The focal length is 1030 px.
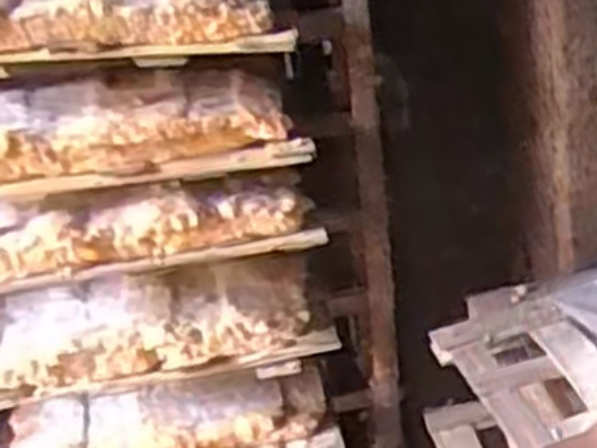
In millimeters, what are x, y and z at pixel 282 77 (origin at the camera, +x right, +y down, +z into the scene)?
(-9, -99, 712)

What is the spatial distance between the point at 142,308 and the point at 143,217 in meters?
0.092

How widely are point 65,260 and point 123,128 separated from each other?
0.088m

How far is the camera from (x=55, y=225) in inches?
26.07

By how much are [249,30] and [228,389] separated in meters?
0.300

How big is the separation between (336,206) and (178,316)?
0.428ft

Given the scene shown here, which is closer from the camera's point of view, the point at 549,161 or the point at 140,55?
the point at 140,55

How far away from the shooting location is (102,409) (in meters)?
0.803

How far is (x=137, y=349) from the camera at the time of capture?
2.313 ft

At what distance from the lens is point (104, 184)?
0.659 meters

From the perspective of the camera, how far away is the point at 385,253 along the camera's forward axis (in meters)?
0.750

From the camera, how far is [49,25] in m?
0.606

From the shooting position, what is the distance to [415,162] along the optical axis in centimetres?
79.4

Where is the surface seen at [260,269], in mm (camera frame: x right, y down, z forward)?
(-24, 32, 743)

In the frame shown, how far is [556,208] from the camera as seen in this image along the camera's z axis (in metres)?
0.804

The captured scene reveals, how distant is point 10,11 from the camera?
60.9 centimetres

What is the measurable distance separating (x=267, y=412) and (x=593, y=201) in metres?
0.298

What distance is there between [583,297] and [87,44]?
0.362 meters

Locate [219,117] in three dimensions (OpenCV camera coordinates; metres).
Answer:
(-0.046, -0.066, 0.657)
